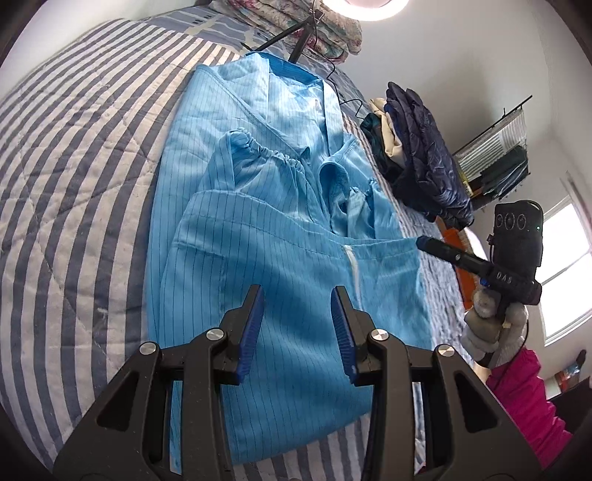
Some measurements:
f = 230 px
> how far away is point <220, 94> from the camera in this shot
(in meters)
It's roughly 0.222 meters from the lens.
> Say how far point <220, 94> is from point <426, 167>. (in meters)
Roughly 0.389 meters in a straight line.
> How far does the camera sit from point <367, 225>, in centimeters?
It's about 26.5 centimeters away.
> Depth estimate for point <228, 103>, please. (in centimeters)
Close to 22.4 centimeters.
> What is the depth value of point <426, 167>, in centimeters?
I'd estimate 39.1 centimeters.
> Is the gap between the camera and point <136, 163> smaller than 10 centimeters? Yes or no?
No
